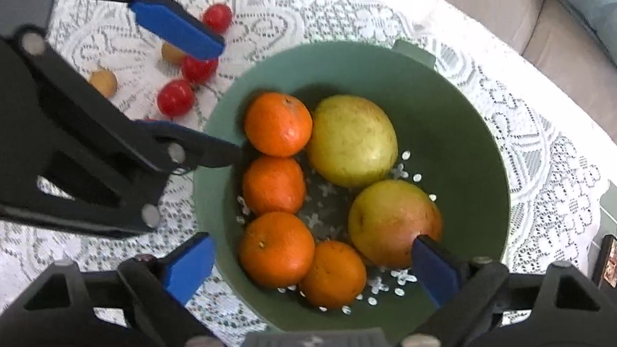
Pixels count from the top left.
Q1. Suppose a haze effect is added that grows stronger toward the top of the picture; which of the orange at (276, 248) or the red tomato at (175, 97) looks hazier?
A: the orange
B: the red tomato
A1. B: the red tomato

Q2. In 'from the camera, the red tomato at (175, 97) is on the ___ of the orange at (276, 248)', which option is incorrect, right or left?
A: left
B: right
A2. B: right

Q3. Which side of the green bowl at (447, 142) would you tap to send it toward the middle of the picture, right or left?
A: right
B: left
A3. A: right

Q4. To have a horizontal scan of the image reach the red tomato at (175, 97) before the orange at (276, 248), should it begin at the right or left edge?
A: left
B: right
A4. A: left

